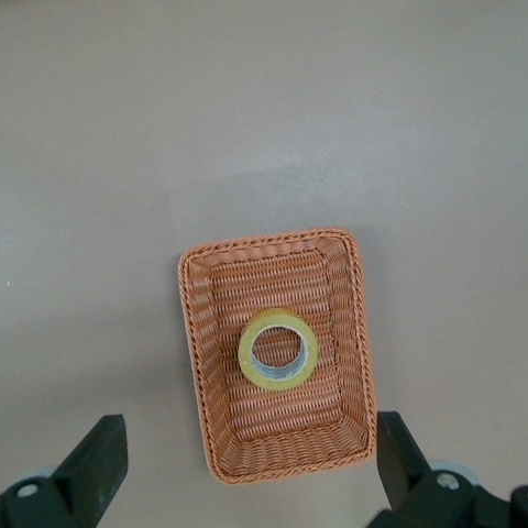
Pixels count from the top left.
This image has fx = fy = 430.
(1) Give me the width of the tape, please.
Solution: Approximately 4 inches.
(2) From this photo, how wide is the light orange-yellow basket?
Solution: Approximately 10 inches.
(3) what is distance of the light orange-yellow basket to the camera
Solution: Approximately 25 inches.
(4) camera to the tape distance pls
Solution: Approximately 24 inches.
